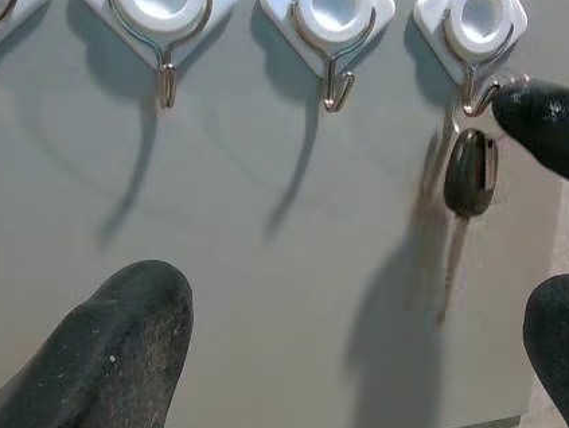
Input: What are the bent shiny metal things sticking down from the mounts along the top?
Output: metal wire hooks
Input: From this vantage point, how far off is the dark-headed key @ 470,175 (centimetres)?
Output: 22.2 cm.
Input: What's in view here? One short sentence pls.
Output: A row of hooks on a pale panel, something dark-headed hanging by the right-hand hook, and black gripper fingers.
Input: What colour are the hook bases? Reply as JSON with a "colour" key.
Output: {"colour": "white"}
